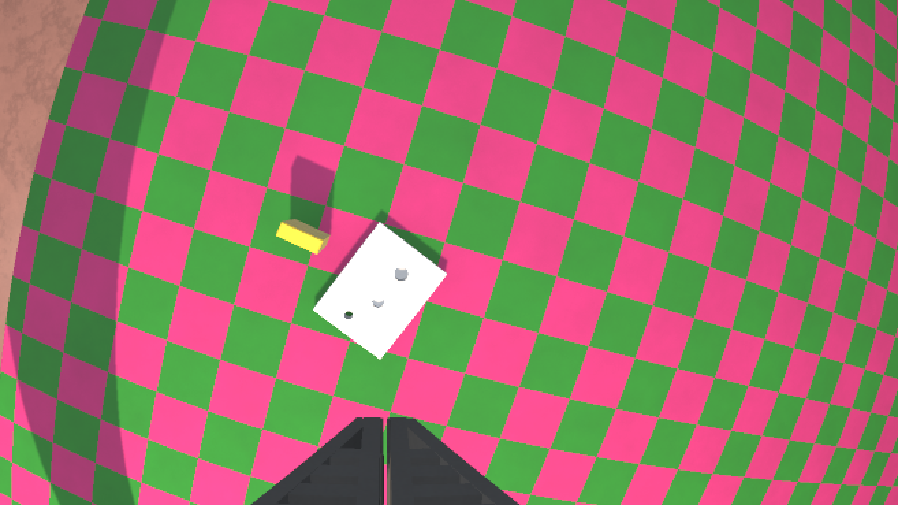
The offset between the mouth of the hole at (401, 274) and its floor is 1.1 cm.
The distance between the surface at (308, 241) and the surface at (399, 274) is 9.0 cm.
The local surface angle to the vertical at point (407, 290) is 90 deg.
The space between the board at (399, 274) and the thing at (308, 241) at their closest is 2.1 cm.
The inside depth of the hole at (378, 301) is 0.5 cm.
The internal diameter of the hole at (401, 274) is 1.1 cm.
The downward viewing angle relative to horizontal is 80 deg.
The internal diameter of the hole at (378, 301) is 0.9 cm.
